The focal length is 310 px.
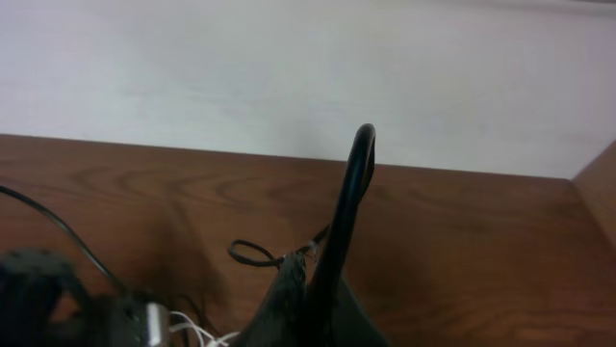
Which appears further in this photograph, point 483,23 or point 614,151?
point 614,151

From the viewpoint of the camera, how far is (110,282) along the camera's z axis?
19.82 inches

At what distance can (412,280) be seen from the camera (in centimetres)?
54.4

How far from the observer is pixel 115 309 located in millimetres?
333

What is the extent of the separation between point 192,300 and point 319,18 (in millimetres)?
484

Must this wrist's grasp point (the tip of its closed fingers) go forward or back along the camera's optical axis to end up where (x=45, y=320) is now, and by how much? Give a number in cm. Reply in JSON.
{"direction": "forward", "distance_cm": 19.4}

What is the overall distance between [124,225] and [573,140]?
0.913 metres

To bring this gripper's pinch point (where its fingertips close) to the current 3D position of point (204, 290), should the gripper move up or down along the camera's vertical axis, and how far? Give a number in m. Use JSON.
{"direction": "down", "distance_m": 0.158}

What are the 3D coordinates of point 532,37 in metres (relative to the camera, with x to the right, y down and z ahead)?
(0.359, -0.213, 0.488)

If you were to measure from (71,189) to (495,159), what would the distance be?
0.900 m

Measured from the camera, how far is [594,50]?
1.646 ft

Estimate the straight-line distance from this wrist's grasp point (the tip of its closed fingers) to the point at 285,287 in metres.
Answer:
0.022

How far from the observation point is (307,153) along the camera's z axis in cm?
70.7

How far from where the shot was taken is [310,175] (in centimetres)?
68.6

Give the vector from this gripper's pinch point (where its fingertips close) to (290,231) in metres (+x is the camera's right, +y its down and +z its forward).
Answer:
(-0.028, 0.078, 0.496)

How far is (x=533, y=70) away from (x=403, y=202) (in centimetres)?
32.7

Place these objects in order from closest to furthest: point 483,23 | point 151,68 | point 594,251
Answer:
point 483,23 → point 151,68 → point 594,251

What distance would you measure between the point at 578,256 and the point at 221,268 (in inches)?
26.64

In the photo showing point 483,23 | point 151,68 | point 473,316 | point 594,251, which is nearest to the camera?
point 483,23

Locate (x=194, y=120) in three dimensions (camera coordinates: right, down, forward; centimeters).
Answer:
(-22.8, -10.8, 64.4)

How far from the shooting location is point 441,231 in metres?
0.615

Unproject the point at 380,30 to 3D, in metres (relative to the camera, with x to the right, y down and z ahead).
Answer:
(0.119, -0.223, 0.490)

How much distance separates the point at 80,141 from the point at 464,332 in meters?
0.857

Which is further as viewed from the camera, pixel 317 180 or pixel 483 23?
pixel 317 180

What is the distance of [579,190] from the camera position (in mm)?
710

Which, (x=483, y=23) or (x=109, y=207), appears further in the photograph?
(x=109, y=207)

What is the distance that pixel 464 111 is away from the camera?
1.976 feet
